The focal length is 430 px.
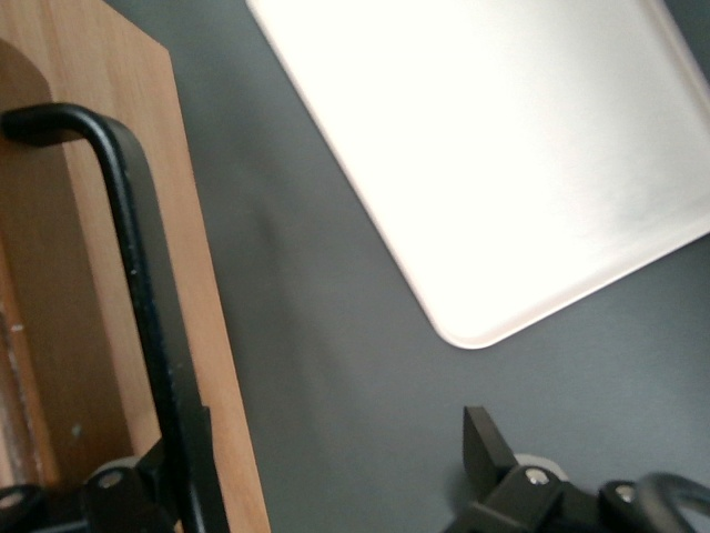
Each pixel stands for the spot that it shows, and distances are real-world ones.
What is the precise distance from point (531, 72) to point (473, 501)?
38.1 cm

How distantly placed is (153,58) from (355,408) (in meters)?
0.316

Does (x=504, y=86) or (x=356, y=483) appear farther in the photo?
(x=356, y=483)

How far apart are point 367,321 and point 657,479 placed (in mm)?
286

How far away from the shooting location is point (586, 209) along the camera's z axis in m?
0.352

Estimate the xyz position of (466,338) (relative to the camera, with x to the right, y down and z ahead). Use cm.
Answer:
(9.4, 6.2, 37.6)

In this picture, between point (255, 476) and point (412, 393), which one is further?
point (412, 393)

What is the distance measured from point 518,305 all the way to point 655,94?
0.653 ft

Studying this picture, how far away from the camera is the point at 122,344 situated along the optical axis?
149mm

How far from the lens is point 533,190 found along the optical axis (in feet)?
1.167

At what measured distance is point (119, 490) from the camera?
9.3 centimetres

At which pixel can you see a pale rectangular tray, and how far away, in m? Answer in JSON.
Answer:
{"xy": [499, 144], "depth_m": 0.355}

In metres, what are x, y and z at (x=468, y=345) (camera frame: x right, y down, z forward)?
(0.096, 0.069, 0.376)

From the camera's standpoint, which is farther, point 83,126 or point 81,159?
point 81,159

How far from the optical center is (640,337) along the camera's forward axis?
1.180 feet

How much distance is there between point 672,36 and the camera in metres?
0.330

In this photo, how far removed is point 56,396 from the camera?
113 millimetres

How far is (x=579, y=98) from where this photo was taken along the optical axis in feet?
1.127
